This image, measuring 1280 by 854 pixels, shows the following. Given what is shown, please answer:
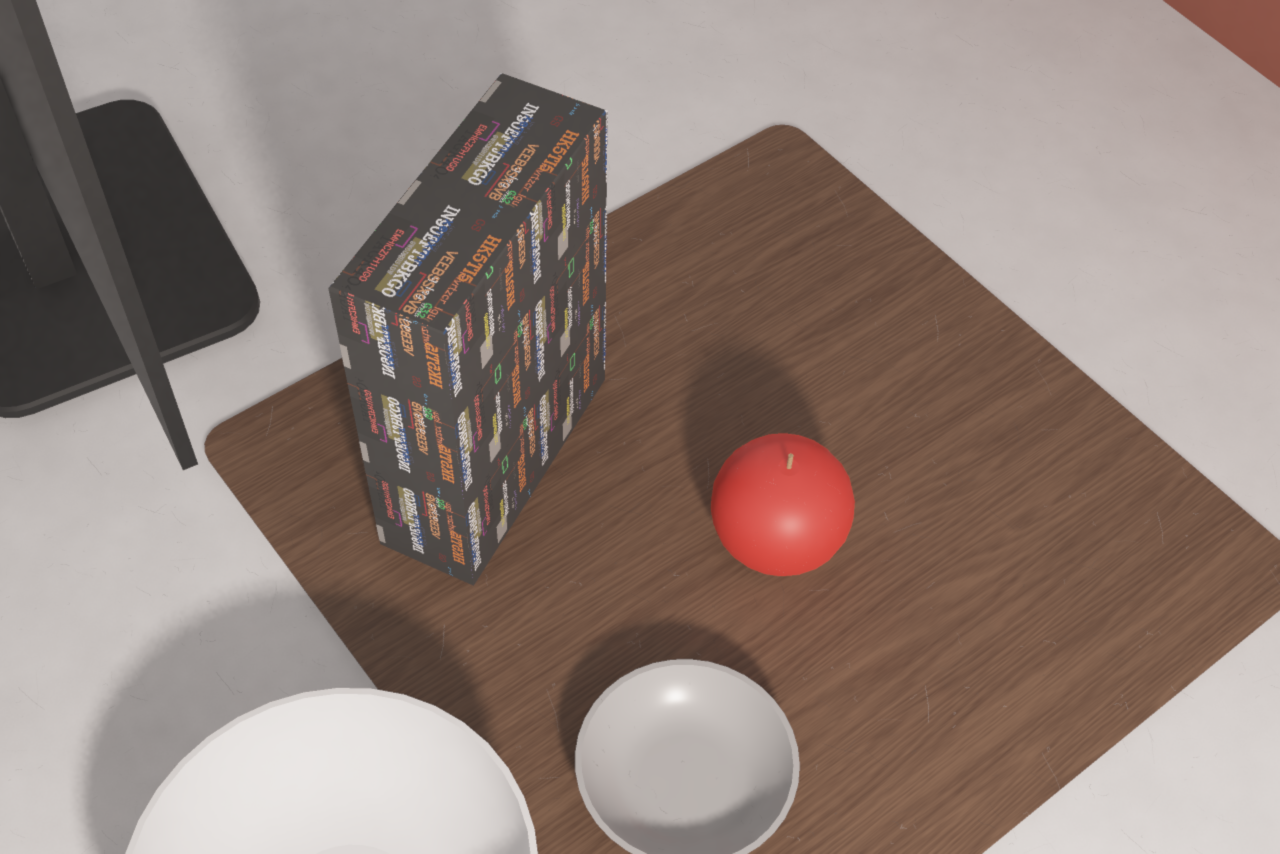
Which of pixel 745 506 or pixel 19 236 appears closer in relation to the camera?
pixel 745 506

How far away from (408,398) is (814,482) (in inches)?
8.41

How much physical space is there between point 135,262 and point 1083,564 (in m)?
0.58

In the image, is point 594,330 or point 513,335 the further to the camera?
point 594,330

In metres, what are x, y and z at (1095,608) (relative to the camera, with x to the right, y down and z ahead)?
(0.241, 0.096, 0.846)

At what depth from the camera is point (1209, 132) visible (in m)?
1.07

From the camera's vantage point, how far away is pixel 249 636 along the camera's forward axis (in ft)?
2.71

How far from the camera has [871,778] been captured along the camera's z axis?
786 mm

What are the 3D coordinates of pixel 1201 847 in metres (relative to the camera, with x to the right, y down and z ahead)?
(0.271, 0.203, 0.772)

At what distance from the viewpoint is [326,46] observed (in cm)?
109.7

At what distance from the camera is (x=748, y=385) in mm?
929

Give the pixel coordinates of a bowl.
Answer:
(687,760)

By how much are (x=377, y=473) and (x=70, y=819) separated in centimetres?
22.0

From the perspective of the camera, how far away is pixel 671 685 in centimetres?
79.7

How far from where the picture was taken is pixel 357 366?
0.73 metres

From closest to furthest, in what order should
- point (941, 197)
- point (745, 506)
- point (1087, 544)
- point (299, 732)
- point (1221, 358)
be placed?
point (299, 732) < point (745, 506) < point (1087, 544) < point (1221, 358) < point (941, 197)

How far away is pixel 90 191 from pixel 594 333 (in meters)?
0.31

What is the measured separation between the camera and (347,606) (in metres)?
0.84
